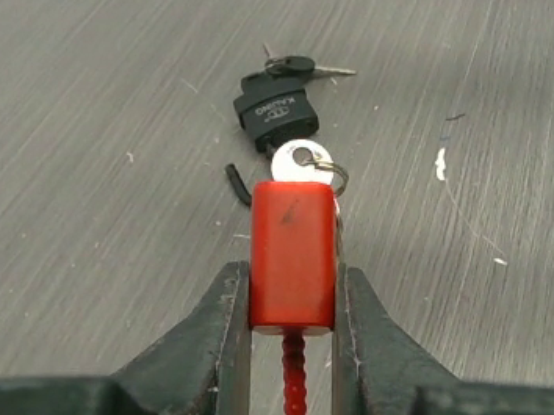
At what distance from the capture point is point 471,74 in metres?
0.500

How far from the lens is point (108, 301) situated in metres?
0.419

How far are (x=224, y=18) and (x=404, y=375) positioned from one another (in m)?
0.578

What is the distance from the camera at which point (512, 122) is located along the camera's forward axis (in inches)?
18.01

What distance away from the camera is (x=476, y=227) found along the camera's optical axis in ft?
1.323

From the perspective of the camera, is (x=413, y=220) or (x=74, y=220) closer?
(x=413, y=220)

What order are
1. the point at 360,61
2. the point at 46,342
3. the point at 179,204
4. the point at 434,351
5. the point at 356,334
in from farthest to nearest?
1. the point at 360,61
2. the point at 179,204
3. the point at 46,342
4. the point at 434,351
5. the point at 356,334

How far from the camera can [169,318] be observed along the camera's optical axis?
1.315ft

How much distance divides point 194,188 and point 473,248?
209mm

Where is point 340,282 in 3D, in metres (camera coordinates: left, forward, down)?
(-0.013, 0.128, 0.016)

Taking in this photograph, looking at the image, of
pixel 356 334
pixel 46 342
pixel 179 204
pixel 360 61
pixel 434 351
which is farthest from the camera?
pixel 360 61

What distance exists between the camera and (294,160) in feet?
0.490

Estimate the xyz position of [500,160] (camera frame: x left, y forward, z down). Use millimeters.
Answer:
(-161, 436, -34)

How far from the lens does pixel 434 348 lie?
355mm

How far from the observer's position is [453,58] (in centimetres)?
51.7

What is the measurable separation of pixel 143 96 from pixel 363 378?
1.667ft

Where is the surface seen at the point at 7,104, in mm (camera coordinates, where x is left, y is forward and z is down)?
(255, 586, -98)

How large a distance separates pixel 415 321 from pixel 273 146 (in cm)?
17.8

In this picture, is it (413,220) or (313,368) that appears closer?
(313,368)

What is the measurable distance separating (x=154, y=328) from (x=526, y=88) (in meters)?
0.335

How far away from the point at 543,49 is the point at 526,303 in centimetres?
24.8

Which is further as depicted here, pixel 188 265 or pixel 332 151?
pixel 332 151

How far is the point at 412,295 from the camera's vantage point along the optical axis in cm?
38.0
